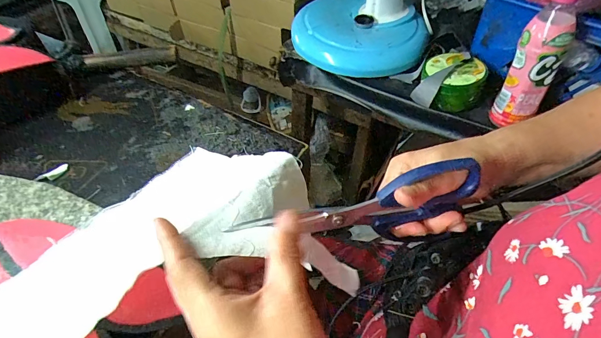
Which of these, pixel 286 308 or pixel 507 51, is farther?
pixel 507 51

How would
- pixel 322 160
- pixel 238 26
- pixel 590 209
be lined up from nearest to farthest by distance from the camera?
pixel 590 209 → pixel 238 26 → pixel 322 160

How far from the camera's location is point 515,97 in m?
0.513

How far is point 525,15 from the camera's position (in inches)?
21.15

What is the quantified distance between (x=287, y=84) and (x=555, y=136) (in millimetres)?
601

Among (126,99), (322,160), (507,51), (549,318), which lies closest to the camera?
(549,318)

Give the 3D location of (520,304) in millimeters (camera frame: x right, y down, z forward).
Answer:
(127, 78, 195)

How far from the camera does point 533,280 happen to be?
0.645 ft

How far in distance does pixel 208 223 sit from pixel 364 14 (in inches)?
24.59

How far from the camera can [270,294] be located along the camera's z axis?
0.632ft

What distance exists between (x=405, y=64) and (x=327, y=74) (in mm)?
154

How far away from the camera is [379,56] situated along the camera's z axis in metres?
0.657

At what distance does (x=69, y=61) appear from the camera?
1.734ft

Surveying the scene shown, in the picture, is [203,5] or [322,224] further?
[203,5]

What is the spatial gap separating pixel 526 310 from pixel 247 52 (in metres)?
0.963

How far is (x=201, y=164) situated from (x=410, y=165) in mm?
245

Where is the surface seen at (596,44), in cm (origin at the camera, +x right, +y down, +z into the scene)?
(41.1, -17.3, 47.1)

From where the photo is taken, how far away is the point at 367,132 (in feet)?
3.268

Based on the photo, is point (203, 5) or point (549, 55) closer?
point (549, 55)

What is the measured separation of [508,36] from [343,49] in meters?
0.282

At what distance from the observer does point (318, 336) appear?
18.3 cm

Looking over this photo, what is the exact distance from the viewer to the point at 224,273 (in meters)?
0.232

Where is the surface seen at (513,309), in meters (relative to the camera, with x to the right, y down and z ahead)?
(0.124, 0.082, 0.197)
